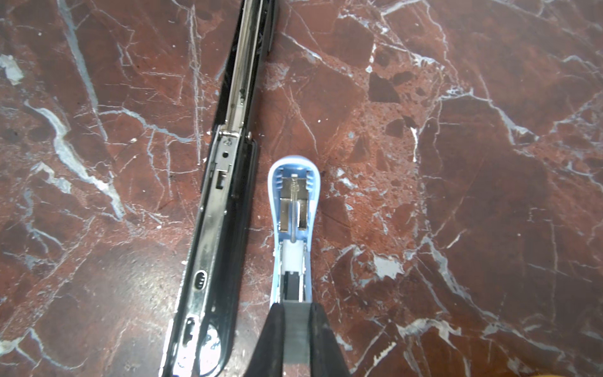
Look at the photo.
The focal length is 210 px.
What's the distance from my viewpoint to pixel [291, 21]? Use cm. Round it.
about 19 cm
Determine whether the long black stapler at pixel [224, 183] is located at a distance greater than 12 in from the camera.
no
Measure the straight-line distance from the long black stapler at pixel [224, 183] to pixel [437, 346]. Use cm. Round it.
about 17 cm
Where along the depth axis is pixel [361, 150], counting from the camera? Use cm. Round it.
about 17 cm
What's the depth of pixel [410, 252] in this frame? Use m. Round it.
about 0.16 m
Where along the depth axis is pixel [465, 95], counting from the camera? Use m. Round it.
about 0.18 m
